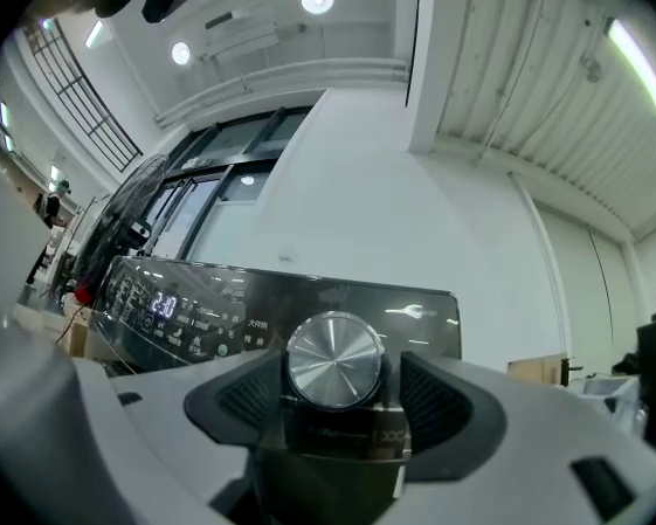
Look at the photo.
### Find the distance between point x=329, y=281 and point x=388, y=240. Answer in inches. Roughly is fine.
About 39 inches

### how about the dial at x=335, y=360, is it farther than 2.6 inches from the camera
Yes

### Relative to the camera, is point x=359, y=255 nearer than point x=301, y=115?
Yes

### In three-dimensional space, how far apart are the dial at x=335, y=360 and point x=212, y=168? Answer in inches. Roughly is fine.
About 120 inches

